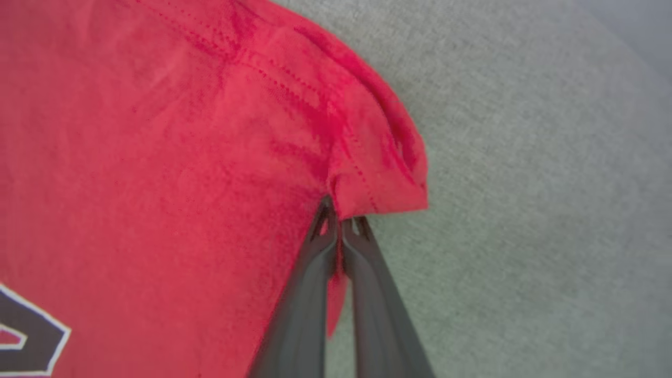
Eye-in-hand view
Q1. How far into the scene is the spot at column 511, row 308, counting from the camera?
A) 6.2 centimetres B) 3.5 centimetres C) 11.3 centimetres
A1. C

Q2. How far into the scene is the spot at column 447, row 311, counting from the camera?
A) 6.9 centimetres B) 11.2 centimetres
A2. B

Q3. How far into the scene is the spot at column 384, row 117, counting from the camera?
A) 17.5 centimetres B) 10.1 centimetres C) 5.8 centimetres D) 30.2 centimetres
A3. B

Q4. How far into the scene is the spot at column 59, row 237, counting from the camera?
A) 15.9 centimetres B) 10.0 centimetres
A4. B

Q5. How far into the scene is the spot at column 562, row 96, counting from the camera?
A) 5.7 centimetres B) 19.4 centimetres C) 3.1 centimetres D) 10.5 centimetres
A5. D

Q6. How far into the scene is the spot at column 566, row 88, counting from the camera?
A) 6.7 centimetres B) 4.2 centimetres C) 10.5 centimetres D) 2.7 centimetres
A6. C

